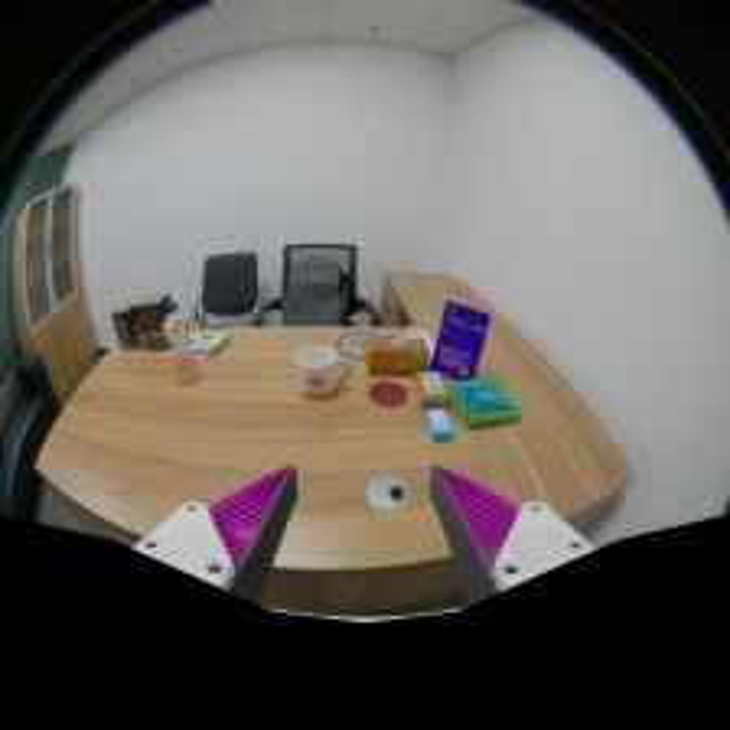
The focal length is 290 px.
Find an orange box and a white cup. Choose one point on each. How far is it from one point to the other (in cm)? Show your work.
Orange box: at (386, 356), depth ≈ 69.2 cm
White cup: at (317, 376), depth ≈ 59.2 cm
Gap across the image ≈ 15.6 cm
Depth gap = 69.2 − 59.2 = 10.0 cm
Distance = √(gap across the image² + depth gap²) = √(15.6² + 10.0²) = 18.5 cm
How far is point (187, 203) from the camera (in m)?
1.466
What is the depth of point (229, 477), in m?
0.428
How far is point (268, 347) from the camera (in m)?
0.807
